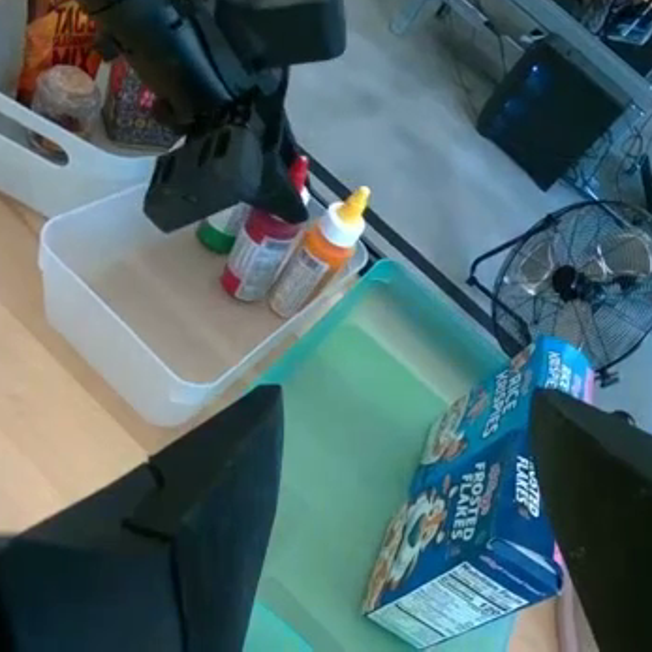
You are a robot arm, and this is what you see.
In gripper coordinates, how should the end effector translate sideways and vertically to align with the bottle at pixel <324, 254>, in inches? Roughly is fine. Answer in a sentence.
In the gripper's frame, pointing the fingers straight at the bottle at pixel <324, 254> calls for a shift of 1in to the left and 2in down.
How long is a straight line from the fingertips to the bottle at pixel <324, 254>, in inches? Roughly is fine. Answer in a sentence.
Measured from the fingertips, the bottle at pixel <324, 254> is 12in away.
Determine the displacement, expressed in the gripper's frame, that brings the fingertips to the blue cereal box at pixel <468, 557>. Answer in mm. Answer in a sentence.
In the gripper's frame, the offset from the fingertips to the blue cereal box at pixel <468, 557> is 40mm to the right, 148mm down and 125mm forward.
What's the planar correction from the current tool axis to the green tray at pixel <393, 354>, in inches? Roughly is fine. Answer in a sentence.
In the gripper's own frame, pointing the fingers straight at the green tray at pixel <393, 354> calls for a shift of 1in to the right and 6in down.
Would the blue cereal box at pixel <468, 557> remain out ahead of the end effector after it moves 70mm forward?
Yes
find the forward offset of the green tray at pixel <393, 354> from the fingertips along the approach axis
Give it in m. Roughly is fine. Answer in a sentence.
The along-axis distance from the fingertips to the green tray at pixel <393, 354> works out to 0.34m.
